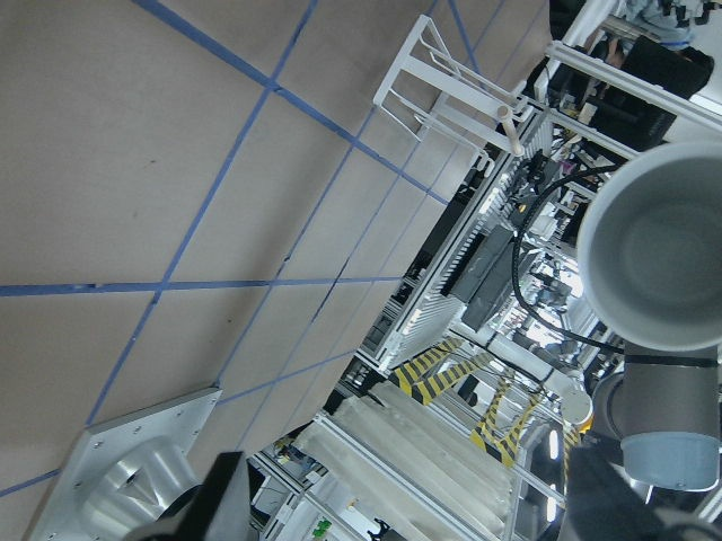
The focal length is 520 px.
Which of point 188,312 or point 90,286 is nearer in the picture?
point 90,286

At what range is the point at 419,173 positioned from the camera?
1.07 meters

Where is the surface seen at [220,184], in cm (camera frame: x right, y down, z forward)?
(-15.0, -9.2, 54.6)

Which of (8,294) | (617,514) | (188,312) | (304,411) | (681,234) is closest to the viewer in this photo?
(617,514)

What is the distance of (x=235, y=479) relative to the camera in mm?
133

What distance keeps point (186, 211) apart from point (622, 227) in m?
0.39

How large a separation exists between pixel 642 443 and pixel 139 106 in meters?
0.49

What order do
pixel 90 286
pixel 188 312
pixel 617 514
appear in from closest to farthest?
pixel 617 514
pixel 90 286
pixel 188 312

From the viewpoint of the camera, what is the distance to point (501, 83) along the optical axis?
1201 millimetres

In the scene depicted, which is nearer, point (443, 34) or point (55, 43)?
point (55, 43)

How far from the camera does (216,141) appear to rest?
0.50m

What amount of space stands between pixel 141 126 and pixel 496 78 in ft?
3.01

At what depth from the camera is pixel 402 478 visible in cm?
149.3

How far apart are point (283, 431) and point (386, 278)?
0.47 meters

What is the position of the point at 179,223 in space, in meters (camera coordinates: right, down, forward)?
(-0.186, -0.049, 0.528)

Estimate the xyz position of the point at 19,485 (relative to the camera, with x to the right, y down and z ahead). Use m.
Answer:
(-0.362, 0.224, 0.547)

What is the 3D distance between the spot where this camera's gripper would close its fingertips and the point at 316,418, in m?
1.42

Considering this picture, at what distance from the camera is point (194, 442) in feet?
2.85

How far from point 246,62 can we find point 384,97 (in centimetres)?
28.2

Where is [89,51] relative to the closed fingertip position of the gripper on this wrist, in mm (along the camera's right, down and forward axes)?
(-196, -205, 188)

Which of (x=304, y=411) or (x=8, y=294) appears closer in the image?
(x=8, y=294)

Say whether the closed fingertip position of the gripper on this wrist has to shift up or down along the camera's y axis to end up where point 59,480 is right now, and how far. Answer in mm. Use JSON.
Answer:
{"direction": "down", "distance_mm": 182}

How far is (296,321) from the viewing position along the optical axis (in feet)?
3.14

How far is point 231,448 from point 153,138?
78.1 cm

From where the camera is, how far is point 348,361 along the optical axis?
58.33 inches

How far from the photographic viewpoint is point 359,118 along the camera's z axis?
0.72 m

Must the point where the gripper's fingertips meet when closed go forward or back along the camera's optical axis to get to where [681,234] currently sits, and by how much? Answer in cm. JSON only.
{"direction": "forward", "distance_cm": 16.6}
